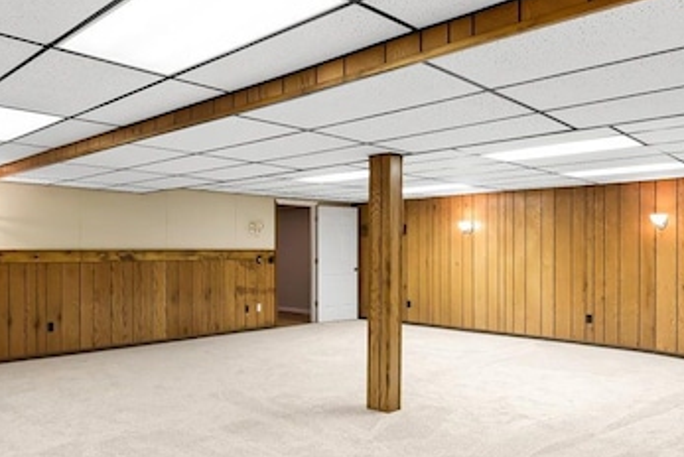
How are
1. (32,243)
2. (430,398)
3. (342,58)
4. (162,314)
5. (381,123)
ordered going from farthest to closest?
1. (162,314)
2. (32,243)
3. (430,398)
4. (381,123)
5. (342,58)

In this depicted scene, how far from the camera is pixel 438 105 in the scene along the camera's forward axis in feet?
11.4

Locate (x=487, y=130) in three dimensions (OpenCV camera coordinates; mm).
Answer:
(1007, -679, 4272)

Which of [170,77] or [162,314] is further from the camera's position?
[162,314]

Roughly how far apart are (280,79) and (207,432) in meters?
2.50

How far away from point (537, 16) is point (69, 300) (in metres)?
6.58

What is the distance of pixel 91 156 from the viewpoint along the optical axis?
16.5 ft

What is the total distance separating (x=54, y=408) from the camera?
4549mm

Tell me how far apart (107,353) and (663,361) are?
6.57 meters

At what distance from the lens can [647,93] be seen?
3.34 meters

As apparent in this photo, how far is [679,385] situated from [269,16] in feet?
18.0

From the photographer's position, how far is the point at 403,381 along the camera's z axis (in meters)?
5.78

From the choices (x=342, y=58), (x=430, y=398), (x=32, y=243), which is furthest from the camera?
(x=32, y=243)

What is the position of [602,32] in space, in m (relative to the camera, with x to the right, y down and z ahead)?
(0.99, -0.75, 2.41)

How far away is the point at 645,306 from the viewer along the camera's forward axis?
762 centimetres

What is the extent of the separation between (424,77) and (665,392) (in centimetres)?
422

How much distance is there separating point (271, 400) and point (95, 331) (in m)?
3.46

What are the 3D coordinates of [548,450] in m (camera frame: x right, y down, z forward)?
(1.32, 1.44, 3.88)

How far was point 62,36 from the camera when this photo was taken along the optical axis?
2.36m

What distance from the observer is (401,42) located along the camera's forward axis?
257cm

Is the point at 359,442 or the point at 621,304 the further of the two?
the point at 621,304

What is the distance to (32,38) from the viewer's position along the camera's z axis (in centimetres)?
237
